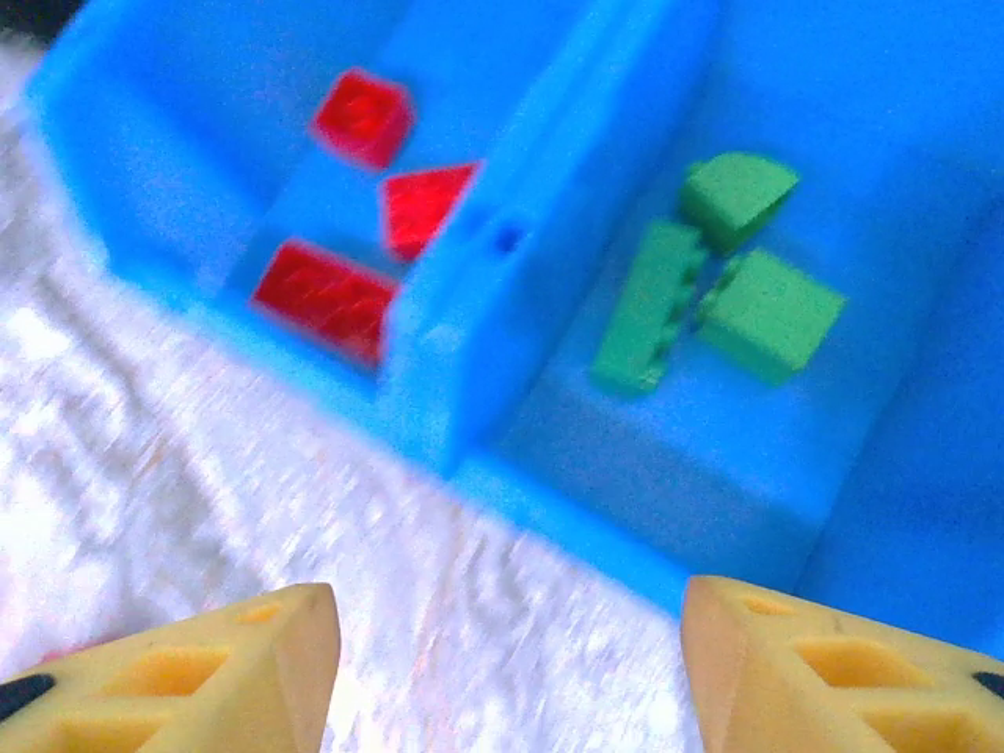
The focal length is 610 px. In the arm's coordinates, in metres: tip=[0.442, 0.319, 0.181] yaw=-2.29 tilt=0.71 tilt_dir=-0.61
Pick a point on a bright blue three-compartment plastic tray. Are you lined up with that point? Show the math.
Bright blue three-compartment plastic tray: at (844, 487)
Where the gripper would land, going straight down: (549, 568)
Gap right in the picture ≈ 0.115 m
Gap up in the picture ≈ 0.028 m
Picture right, in the arm's axes = (cos(yaw), sin(yaw)) = (cos(-2.29), sin(-2.29)) = (-0.659, -0.752)
Picture up, in the arm's axes = (-sin(yaw), cos(yaw)) = (0.752, -0.659)
Move = gap right × picture right + gap up × picture up = 0.115 × (-0.659, -0.752) + 0.028 × (0.752, -0.659) = (-0.055, -0.105) m
Goal = tip + move = (0.442, 0.319) + (-0.055, -0.105) = (0.387, 0.214) m
Length of the move = √((-0.055)² + (-0.105)²) = 0.119 m
Lined up (within 0.02 m)? 0.119 ≥ 0.02, so no
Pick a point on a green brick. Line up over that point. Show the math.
Green brick: at (769, 314)
Where the gripper would land, going straight down: (549, 568)
Gap right in the picture ≈ 0.084 m
Gap up in the picture ≈ 0.087 m
Picture right, in the arm's axes = (cos(yaw), sin(yaw)) = (cos(-2.29), sin(-2.29)) = (-0.659, -0.752)
Picture up, in the arm's axes = (-sin(yaw), cos(yaw)) = (0.752, -0.659)
Move = gap right × picture right + gap up × picture up = 0.084 × (-0.659, -0.752) + 0.087 × (0.752, -0.659) = (0.010, -0.121) m
Goal = tip + move = (0.442, 0.319) + (0.010, -0.121) = (0.452, 0.198) m
Length of the move = √(0.010² + (-0.121)²) = 0.121 m
Lined up to begin with (within 0.02 m)? 0.121 ≥ 0.02, so no
